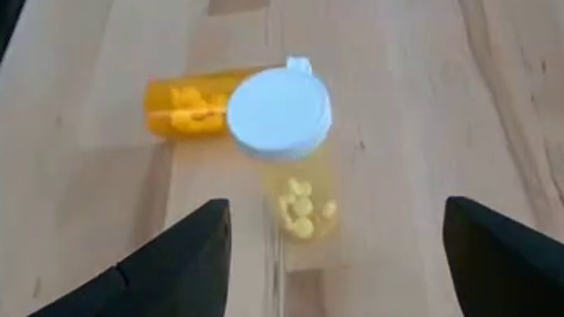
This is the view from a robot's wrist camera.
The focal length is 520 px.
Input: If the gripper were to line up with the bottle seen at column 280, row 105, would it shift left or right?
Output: left
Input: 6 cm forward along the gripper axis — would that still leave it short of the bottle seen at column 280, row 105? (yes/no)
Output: no
